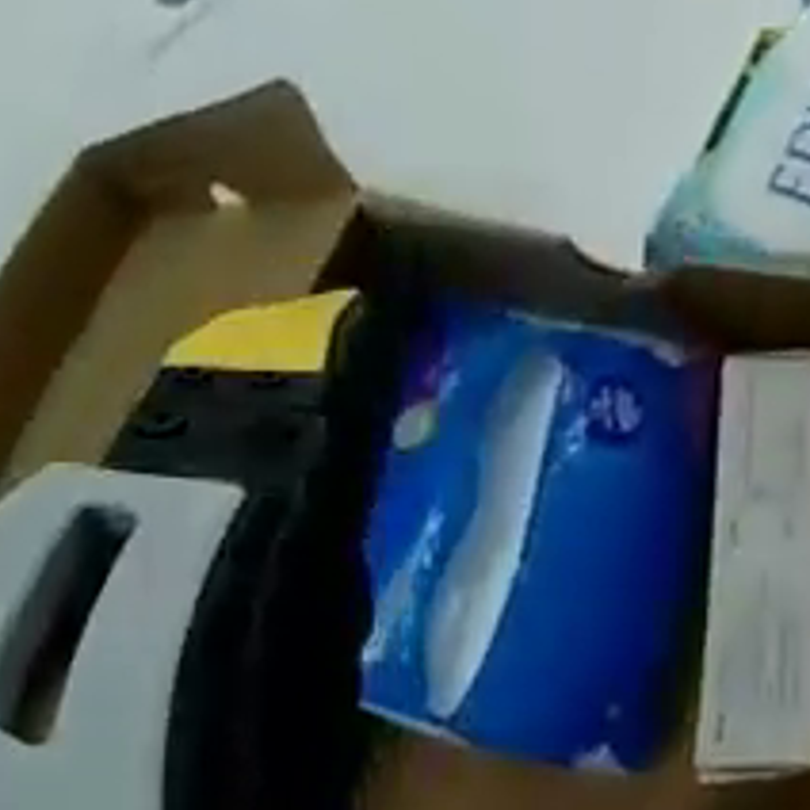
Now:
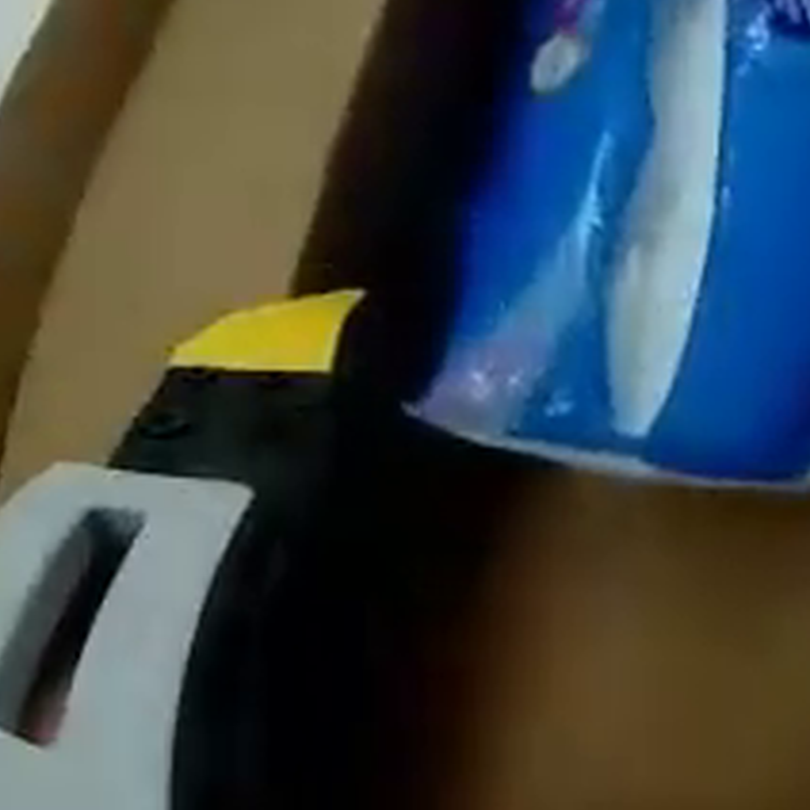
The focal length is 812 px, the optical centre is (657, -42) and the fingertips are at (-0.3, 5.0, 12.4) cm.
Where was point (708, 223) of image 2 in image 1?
[511, 580]
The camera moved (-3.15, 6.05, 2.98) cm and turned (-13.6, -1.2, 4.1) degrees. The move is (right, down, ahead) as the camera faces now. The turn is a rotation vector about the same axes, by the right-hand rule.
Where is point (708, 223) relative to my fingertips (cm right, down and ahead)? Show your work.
Match in image 1: (511, 580)
Lens distortion: too large to triangulate
Depth ≈ 15.0 cm
Right of the camera ≈ 1.0 cm
Down from the camera ≈ 5.1 cm
Offset = (right, down, depth) − fingertips = (1.0, 5.1, 15.0) − (-0.3, 5.0, 12.4) = (1.3, 0.1, 2.6) cm
Would the fingertips close on that exact spot? no
